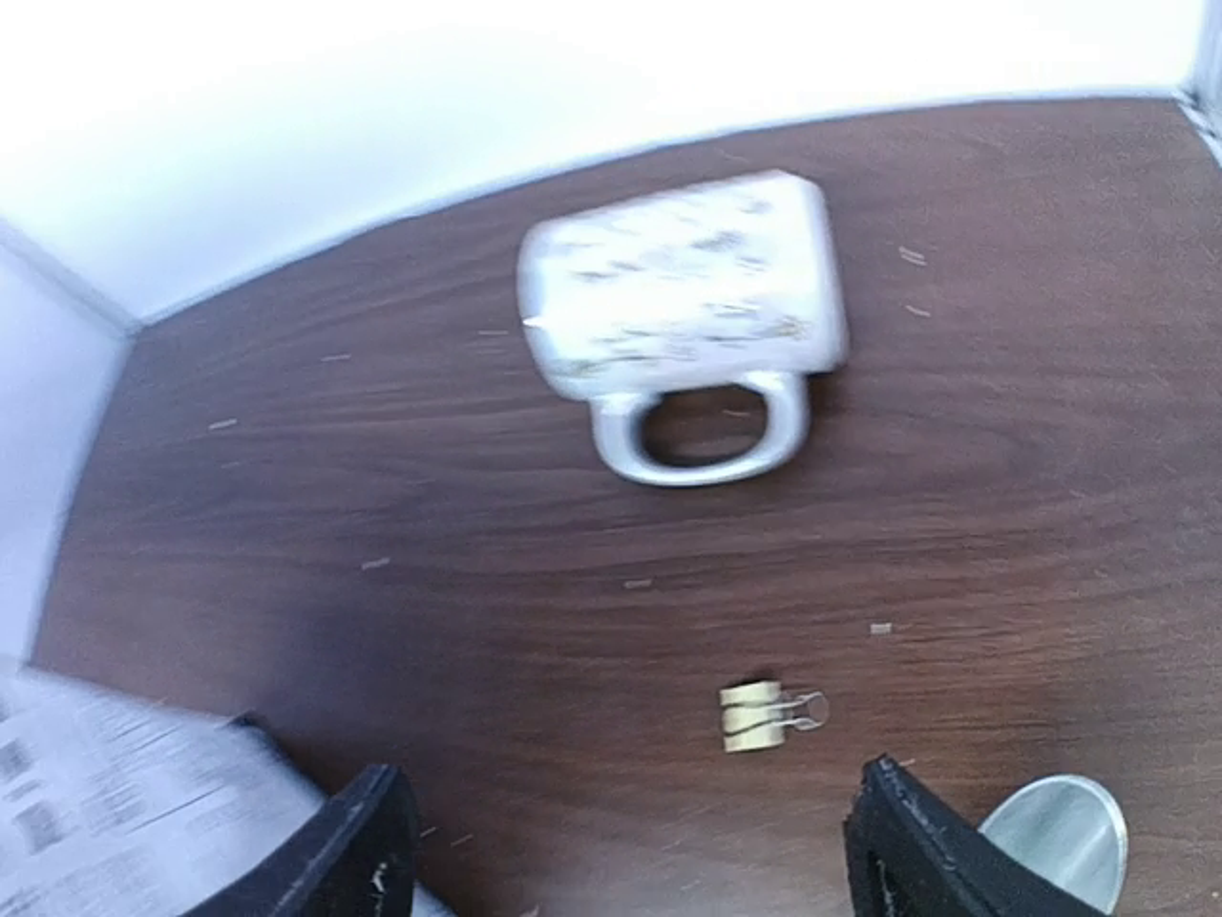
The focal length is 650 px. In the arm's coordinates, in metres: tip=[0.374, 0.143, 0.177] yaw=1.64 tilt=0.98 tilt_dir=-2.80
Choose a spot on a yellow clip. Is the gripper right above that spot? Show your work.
Yellow clip: pixel (757, 715)
Spot straight below the gripper: (789, 783)
Error right in the picture ~ -0.010 m
Error up in the picture ~ 0.029 m
Picture right, in the arm's axes = (cos(yaw), sin(yaw)) = (cos(1.64), sin(1.64)) = (-0.069, 0.998)
Picture up, in the arm's axes = (-sin(yaw), cos(yaw)) = (-0.998, -0.069)
Move = error right * picture right + error up * picture up = -0.010 * (-0.069, 0.998) + 0.029 * (-0.998, -0.069) = (-0.028, -0.012) m
Goal = tip + move = (0.374, 0.143) + (-0.028, -0.012) = (0.346, 0.131) m
Length of the move = sqrt((-0.028)**2 + (-0.012)**2) = 0.030 m
Lined up (within 0.02 m)? 0.030 >= 0.02, so no
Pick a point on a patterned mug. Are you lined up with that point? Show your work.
Patterned mug: pixel (701, 285)
Spot straight below the gripper: (789, 783)
Error right in the picture ~ 0.002 m
Error up in the picture ~ 0.176 m
Picture right, in the arm's axes = (cos(yaw), sin(yaw)) = (cos(1.64), sin(1.64)) = (-0.069, 0.998)
Picture up, in the arm's axes = (-sin(yaw), cos(yaw)) = (-0.998, -0.069)
Move = error right * picture right + error up * picture up = 0.002 * (-0.069, 0.998) + 0.176 * (-0.998, -0.069) = (-0.176, -0.010) m
Goal = tip + move = (0.374, 0.143) + (-0.176, -0.010) = (0.198, 0.133) m
Length of the move = sqrt((-0.176)**2 + (-0.010)**2) = 0.176 m
Lined up (within 0.02 m)? 0.176 >= 0.02, so no
